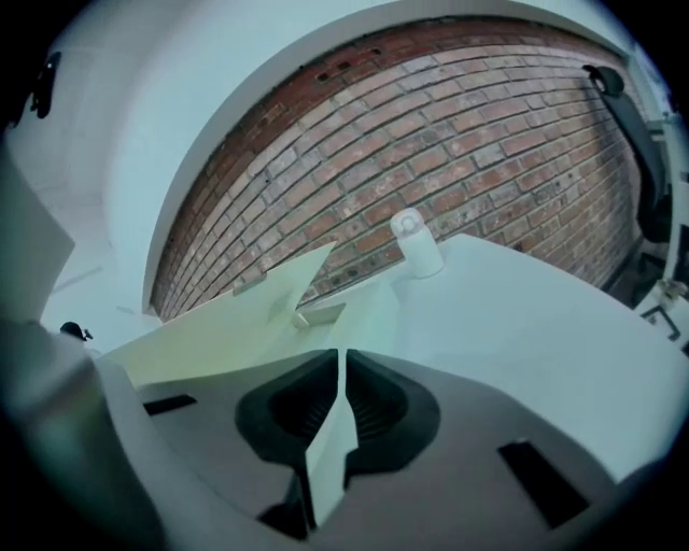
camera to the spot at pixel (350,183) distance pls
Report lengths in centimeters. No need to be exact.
42 centimeters
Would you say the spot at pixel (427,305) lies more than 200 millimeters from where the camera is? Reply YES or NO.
YES
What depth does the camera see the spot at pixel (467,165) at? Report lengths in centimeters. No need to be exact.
33 centimeters
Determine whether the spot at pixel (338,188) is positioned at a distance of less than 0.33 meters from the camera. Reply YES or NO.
NO
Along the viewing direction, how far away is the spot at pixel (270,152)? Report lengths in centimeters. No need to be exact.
42 centimeters
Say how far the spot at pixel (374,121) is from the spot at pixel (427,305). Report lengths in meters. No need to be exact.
0.48 meters
